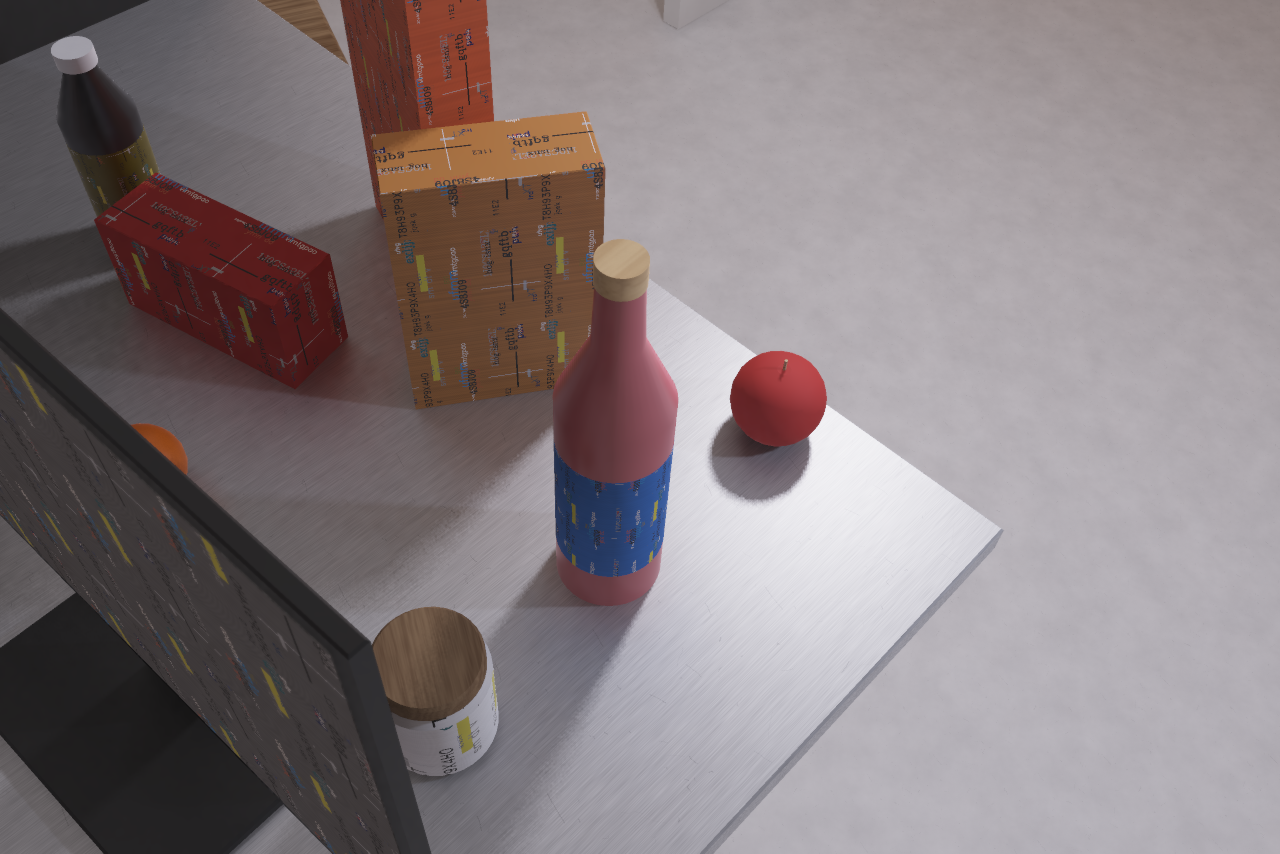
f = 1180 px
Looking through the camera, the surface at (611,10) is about 261 centimetres away.
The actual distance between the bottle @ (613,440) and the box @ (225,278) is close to 37 centimetres.
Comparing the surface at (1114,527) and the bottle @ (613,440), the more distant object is the surface at (1114,527).
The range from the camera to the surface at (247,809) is 73 centimetres.
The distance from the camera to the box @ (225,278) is 89 centimetres.
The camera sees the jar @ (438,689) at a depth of 69 centimetres.
